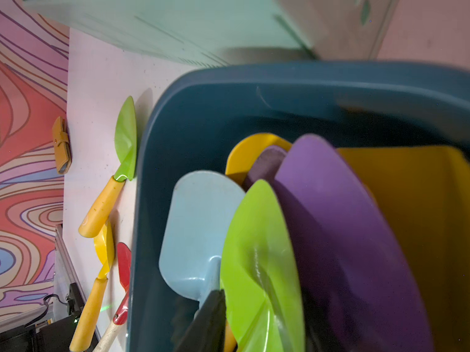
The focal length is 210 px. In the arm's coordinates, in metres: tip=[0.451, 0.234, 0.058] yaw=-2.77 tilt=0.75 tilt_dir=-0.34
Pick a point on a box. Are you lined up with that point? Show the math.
Box: pixel (330, 76)
Going straight down, the gripper lands at: (307, 270)
Offset right in the image ≈ 0.038 m
Offset up in the image ≈ 0.076 m
Image right, in the arm's axes = (cos(yaw), sin(yaw)) = (cos(-2.77), sin(-2.77)) = (-0.932, -0.363)
Image up, in the arm's axes = (-sin(yaw), cos(yaw)) = (0.363, -0.932)
Move = offset right × image right + offset up × image up = 0.038 × (-0.932, -0.363) + 0.076 × (0.363, -0.932) = (-0.008, -0.085) m
New position = tip + move = (0.451, 0.234) + (-0.008, -0.085) = (0.443, 0.149) m
Length of the move = √((-0.008)² + (-0.085)²) = 0.085 m
Lined up (within 0.02 m)? 0.085 ≥ 0.02, so no
